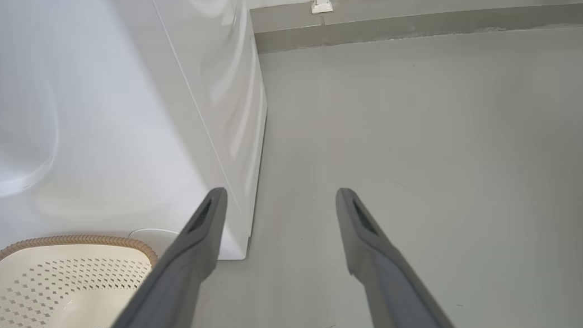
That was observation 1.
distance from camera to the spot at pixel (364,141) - 63 cm
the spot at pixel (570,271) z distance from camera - 40 cm
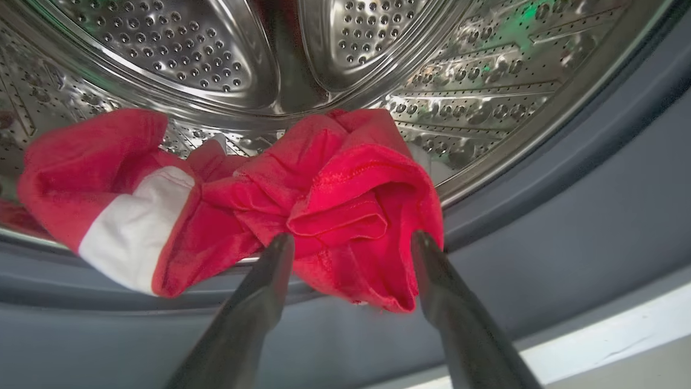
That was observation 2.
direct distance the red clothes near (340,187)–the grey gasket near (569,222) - 11 cm
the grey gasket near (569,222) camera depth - 14 cm
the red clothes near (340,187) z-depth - 15 cm
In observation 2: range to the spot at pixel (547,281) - 13 cm
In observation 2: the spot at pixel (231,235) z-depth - 17 cm
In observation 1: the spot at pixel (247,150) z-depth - 49 cm
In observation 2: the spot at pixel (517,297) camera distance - 14 cm
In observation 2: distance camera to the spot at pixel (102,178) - 16 cm
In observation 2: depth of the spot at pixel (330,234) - 16 cm
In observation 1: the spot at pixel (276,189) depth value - 56 cm
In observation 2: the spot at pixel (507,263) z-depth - 15 cm
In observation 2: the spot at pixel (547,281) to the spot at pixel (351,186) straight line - 10 cm
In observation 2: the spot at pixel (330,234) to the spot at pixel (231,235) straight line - 6 cm
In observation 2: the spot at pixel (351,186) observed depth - 15 cm
